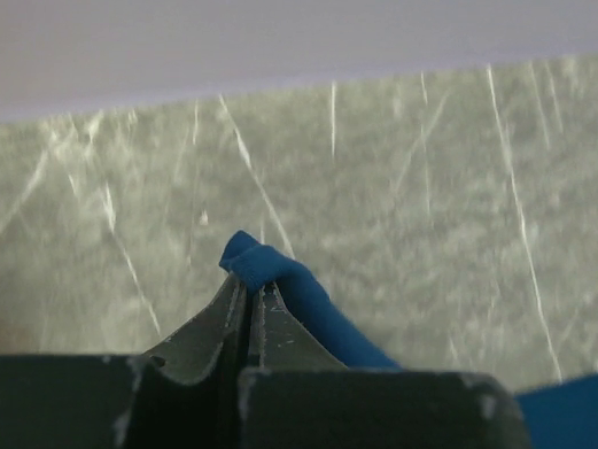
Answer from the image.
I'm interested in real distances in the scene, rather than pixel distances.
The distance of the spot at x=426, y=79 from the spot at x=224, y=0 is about 177 mm.
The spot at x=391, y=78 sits 375 mm from the camera.
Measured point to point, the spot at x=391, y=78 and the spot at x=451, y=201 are 114 mm apart.
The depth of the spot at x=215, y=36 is 337 mm.
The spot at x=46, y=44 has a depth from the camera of 306 mm.
